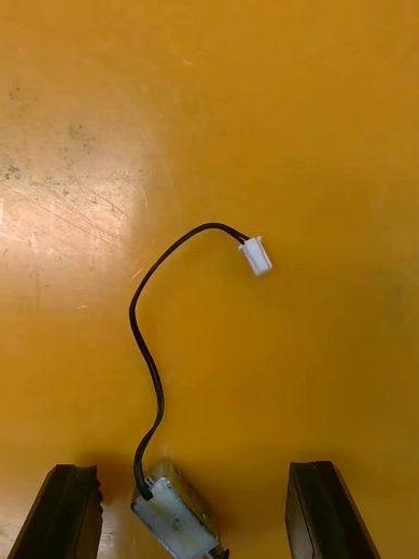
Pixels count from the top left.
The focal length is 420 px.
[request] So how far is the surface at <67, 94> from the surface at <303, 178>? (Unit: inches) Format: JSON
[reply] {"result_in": 2.4}
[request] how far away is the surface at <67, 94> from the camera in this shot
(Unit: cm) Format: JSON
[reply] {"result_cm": 10.0}
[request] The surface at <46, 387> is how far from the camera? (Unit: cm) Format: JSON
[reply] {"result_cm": 10.5}
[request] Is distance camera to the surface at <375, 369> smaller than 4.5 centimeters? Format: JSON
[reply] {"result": false}
